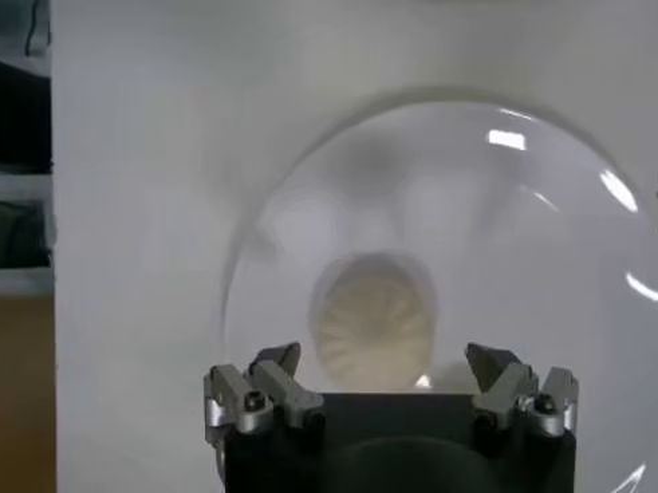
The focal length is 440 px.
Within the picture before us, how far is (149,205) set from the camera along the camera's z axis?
1.041 ft

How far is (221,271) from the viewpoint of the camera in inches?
12.35

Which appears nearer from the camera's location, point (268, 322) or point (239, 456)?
point (239, 456)

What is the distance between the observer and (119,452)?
0.310 m

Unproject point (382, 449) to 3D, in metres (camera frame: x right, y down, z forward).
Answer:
(0.016, 0.062, 0.131)

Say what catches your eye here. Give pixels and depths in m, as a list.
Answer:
- baozi [374, 315]: 0.307 m

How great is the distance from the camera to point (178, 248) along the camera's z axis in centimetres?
31.5

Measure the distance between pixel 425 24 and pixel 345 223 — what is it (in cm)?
15.9

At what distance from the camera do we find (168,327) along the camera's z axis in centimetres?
31.3

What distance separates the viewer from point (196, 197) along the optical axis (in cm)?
31.7

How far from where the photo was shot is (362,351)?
0.306m

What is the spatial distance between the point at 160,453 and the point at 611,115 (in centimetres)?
40.8

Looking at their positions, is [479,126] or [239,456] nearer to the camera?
[239,456]

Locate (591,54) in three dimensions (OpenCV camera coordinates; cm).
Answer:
(20.0, -14.6, 31.6)

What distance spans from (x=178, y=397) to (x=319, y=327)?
0.108m

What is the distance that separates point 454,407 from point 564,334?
0.651 ft

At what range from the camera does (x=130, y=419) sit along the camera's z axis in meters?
0.311
